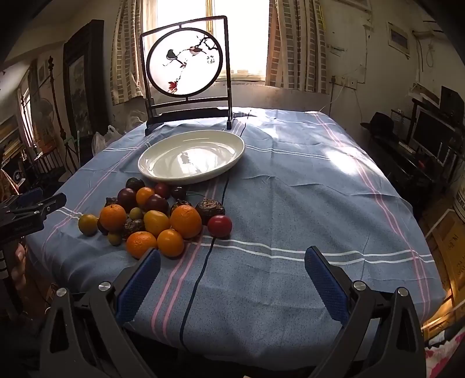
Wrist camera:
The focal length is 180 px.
Is the red tomato at 220,225 farther from the camera than the white plate at 191,156? Answer farther if so, closer if not.
Closer.

depth check: moving the dark brown fruit at 155,202 to the white plate at 191,156, does it go closer to the camera or farther from it?
Farther.

Check this for me: is the red tomato at 220,225 narrower than 1 centimetre? Reply YES or NO.
NO.

Down or up in the picture: which way must the red tomato at 220,225 go to end up at the white plate at 191,156?
Up.

